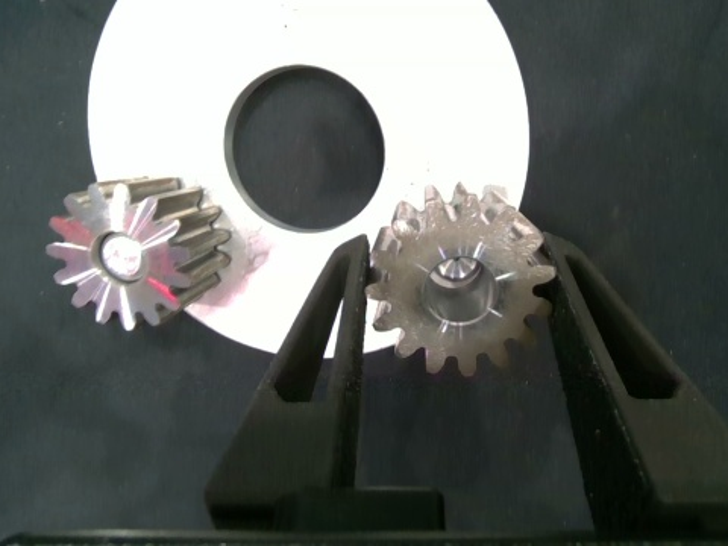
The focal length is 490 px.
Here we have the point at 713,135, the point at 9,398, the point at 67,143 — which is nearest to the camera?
the point at 713,135

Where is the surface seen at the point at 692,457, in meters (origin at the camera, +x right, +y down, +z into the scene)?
(0.045, 0.025, 0.063)

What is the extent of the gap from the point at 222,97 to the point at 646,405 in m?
0.141

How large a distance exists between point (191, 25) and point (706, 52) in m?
0.151

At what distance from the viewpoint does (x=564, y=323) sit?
0.095 metres

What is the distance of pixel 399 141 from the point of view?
15.0cm

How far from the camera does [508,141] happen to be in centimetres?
14.4

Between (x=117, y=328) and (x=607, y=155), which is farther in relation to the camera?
(x=117, y=328)

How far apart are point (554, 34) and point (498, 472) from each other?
15.2cm

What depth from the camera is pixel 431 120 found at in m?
0.146

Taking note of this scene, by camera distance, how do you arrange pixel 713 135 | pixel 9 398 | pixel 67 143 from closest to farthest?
pixel 713 135
pixel 67 143
pixel 9 398

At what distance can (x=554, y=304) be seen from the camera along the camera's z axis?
103 millimetres

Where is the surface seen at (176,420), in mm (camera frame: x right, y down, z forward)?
(-72, 57, 197)

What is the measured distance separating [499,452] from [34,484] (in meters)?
0.192

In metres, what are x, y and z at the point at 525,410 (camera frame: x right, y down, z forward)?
(0.058, 0.050, 0.173)

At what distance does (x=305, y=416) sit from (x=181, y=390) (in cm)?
13.5

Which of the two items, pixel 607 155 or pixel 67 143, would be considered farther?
pixel 67 143

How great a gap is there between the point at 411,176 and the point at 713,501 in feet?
0.375

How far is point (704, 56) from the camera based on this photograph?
134mm

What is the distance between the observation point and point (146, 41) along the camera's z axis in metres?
0.153

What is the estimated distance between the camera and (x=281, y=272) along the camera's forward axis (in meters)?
0.167

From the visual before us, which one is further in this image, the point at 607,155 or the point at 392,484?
the point at 392,484

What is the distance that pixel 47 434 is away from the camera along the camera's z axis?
0.682 feet
